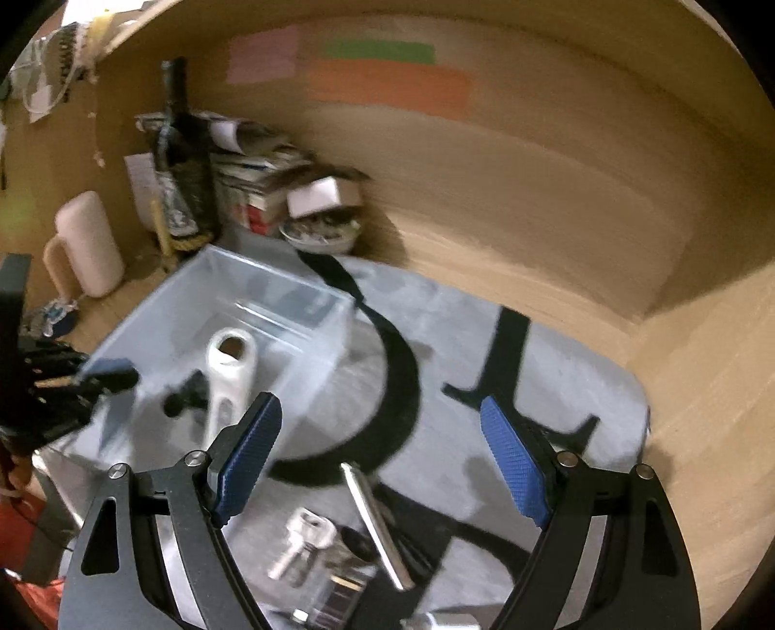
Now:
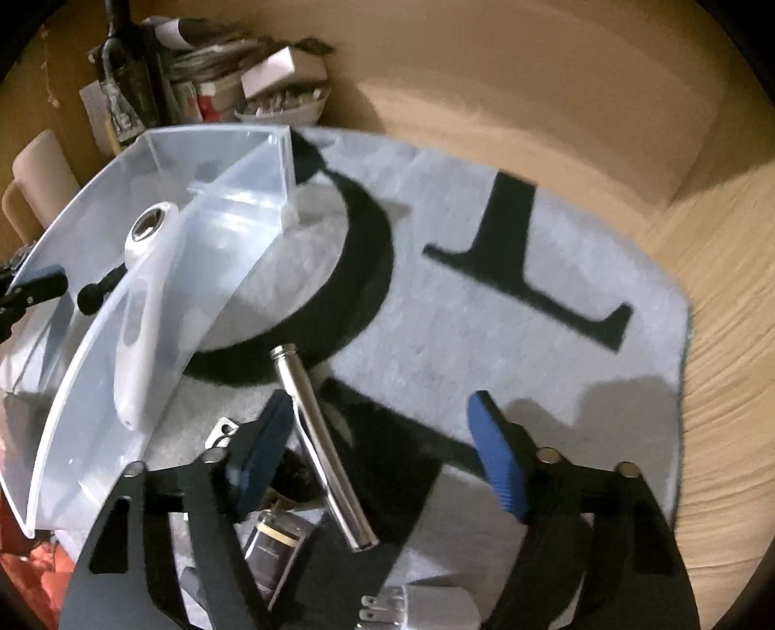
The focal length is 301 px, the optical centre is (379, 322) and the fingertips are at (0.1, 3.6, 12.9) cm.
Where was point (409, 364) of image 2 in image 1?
[432, 474]
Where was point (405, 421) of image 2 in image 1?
[430, 512]
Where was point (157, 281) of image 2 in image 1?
[241, 402]
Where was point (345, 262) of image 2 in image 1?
[385, 397]
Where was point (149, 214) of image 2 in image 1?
[227, 338]
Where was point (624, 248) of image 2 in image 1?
[598, 367]
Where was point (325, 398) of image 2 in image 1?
[376, 497]
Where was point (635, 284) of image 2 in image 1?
[603, 398]
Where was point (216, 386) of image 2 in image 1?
[294, 486]
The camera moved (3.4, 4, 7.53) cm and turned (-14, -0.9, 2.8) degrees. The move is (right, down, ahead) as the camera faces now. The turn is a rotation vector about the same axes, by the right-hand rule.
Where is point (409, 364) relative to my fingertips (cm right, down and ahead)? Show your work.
In image 1: (432, 474)
Lens distortion: too large to triangulate
Estimated depth ~ 15.8 cm
Right of the camera = (x - centre x) * depth / focal length = (409 - 379) * 15.8 / 301 = 1.6 cm
Down from the camera = (y - centre y) * depth / focal length = (364 - 322) * 15.8 / 301 = 2.2 cm
Offset = (right, down, depth) - fingertips = (1.6, 2.2, 15.8) - (0.1, 3.6, 12.9) = (1.5, -1.4, 2.9) cm
If I closed now, would that point be between the fingertips? no
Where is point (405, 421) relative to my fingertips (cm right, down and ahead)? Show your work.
In image 1: (430, 512)
Lens distortion: too large to triangulate
Estimated depth ~ 14.3 cm
Right of the camera ~ 1.3 cm
Down from the camera ~ 4.9 cm
Offset = (right, down, depth) - fingertips = (1.3, 4.9, 14.3) - (0.1, 3.6, 12.9) = (1.2, 1.3, 1.4) cm
If I closed now, would that point be between the fingertips? maybe
